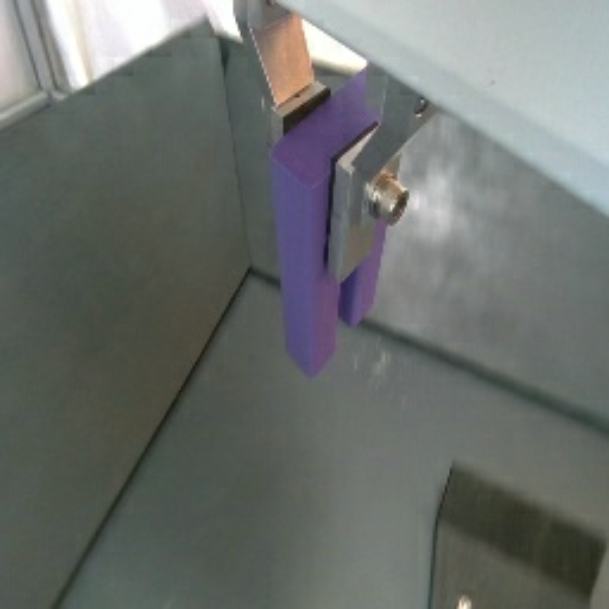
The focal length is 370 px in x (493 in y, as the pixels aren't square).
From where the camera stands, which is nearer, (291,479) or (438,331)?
(291,479)

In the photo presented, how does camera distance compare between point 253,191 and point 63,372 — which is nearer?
point 63,372

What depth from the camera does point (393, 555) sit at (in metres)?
0.301

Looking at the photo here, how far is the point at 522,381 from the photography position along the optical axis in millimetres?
397

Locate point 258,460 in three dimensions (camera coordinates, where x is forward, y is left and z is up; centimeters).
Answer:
(33.4, 3.5, -10.3)

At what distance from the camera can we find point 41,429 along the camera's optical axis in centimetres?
26.4

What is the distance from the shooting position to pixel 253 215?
1.508 ft

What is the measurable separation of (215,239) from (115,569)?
10.02 inches

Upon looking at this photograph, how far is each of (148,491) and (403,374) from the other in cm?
26.3

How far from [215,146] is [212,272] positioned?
0.119 meters

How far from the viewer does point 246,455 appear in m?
0.335

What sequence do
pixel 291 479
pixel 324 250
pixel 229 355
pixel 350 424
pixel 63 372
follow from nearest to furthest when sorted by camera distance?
pixel 324 250
pixel 63 372
pixel 291 479
pixel 350 424
pixel 229 355

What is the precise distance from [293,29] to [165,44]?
0.358m

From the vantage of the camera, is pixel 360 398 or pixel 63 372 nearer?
pixel 63 372

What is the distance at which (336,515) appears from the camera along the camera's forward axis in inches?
12.38

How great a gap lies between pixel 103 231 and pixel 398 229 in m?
0.302

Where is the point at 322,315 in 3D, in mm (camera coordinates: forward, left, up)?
(161, -11, -3)

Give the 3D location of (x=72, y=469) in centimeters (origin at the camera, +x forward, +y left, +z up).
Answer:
(27.6, 16.8, -9.1)

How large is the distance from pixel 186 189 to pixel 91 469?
224 millimetres

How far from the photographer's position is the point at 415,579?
0.292m

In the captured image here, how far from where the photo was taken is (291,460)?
337 millimetres

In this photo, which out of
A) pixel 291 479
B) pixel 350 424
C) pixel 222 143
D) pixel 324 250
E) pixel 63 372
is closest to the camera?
pixel 324 250

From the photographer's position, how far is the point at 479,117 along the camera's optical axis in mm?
66
